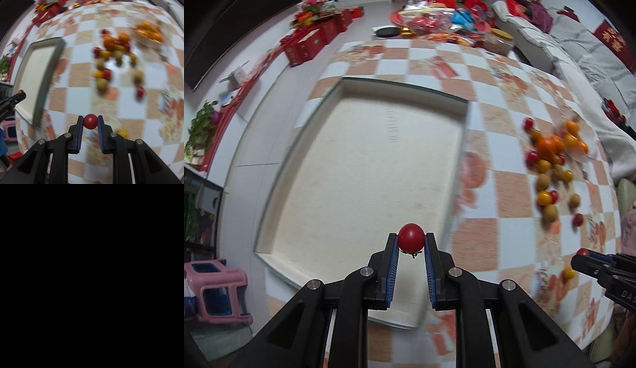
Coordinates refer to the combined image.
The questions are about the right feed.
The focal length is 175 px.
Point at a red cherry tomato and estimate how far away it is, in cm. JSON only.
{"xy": [410, 238], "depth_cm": 11.6}
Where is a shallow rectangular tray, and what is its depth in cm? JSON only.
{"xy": [359, 175], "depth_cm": 21.1}
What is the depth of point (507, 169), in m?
0.224
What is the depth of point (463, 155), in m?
0.224
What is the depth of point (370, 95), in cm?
24.8
